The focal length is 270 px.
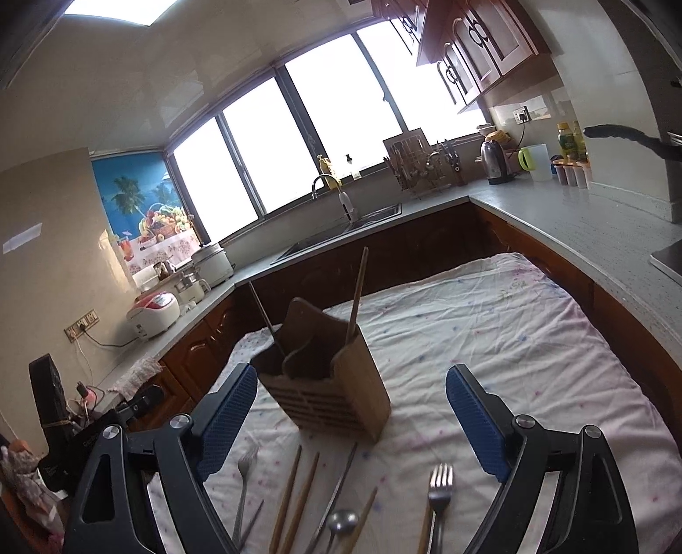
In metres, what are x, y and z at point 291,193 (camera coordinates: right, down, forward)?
(-0.398, -0.672, 2.093)

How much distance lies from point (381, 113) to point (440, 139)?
0.469 m

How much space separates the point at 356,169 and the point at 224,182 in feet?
3.890

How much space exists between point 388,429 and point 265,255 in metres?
2.012

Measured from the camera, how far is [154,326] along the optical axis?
1222mm

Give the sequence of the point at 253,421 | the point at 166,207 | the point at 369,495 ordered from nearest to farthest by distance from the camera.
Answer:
the point at 369,495 < the point at 253,421 < the point at 166,207

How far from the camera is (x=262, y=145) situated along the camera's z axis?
1.976m

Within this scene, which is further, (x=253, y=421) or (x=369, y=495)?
(x=253, y=421)

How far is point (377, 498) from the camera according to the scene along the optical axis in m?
0.218

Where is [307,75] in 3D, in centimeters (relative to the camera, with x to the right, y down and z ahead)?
(-27.3, -158.8, 168.1)

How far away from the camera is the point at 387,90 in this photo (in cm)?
162.5

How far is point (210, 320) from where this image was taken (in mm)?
1342

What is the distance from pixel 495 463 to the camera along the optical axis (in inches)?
2.25

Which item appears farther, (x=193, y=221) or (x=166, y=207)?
(x=193, y=221)

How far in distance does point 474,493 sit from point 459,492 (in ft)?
0.053

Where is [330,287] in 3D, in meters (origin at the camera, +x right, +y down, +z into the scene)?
(-0.060, 0.056, 1.494)

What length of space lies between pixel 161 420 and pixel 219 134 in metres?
2.199

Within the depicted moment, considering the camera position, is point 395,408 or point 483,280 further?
point 483,280

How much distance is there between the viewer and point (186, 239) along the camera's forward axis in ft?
7.065

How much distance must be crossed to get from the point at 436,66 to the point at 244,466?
217.1 cm

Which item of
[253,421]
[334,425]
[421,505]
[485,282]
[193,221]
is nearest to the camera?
[421,505]

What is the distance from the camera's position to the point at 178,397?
98.0 cm

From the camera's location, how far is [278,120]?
1871 millimetres
